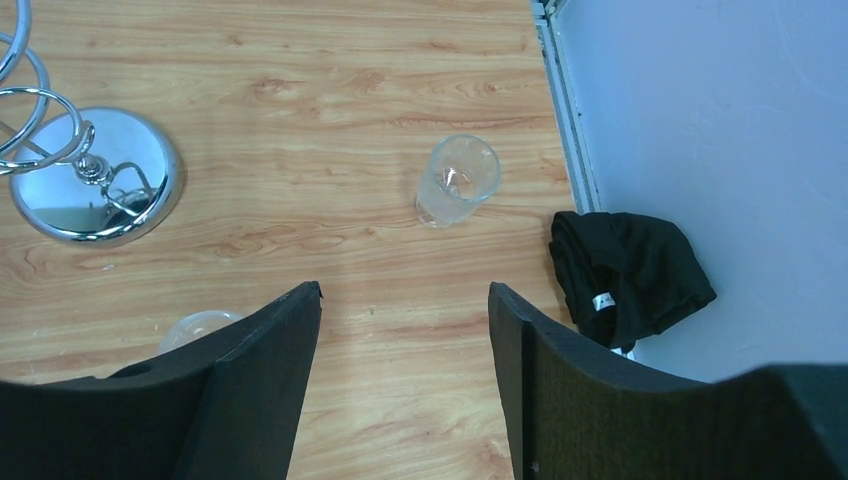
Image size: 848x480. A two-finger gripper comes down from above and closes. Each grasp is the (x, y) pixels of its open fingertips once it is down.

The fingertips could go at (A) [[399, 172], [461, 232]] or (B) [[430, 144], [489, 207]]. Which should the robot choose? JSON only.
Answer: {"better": "B", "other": "slips"}

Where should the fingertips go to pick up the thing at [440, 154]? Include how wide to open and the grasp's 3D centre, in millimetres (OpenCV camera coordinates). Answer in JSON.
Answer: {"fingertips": [[421, 149], [495, 206]], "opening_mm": 90, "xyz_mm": [37, -57, 415]}

